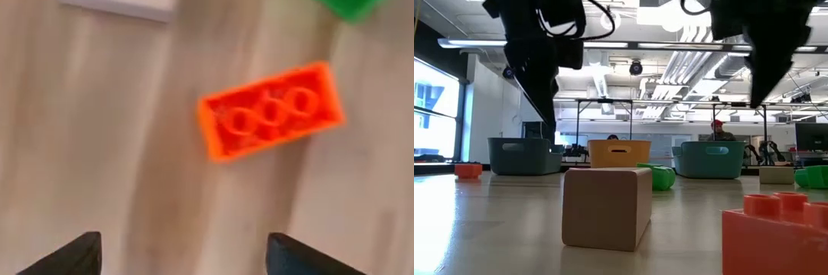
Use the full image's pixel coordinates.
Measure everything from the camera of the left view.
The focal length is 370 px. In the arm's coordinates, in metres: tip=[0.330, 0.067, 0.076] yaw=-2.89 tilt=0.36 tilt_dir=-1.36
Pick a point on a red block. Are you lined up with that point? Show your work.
Red block: pixel (273, 108)
Spot straight below the gripper: (173, 225)
Gap right in the image ≈ 0.049 m
Gap up in the image ≈ 0.059 m
Image right, in the arm's axes = (cos(yaw), sin(yaw)) = (cos(-2.89), sin(-2.89)) = (-0.969, -0.249)
Image up, in the arm's axes = (-sin(yaw), cos(yaw)) = (0.249, -0.969)
Move = gap right · image right + gap up · image up = 0.049 · (-0.969, -0.249) + 0.059 · (0.249, -0.969) = (-0.033, -0.069) m
Target = tip + move = (0.330, 0.067) + (-0.033, -0.069) = (0.297, -0.002) m
Distance to move = √((-0.033)² + (-0.069)²) = 0.076 m
Lined up (within 0.02 m)? 0.076 ≥ 0.02, so no
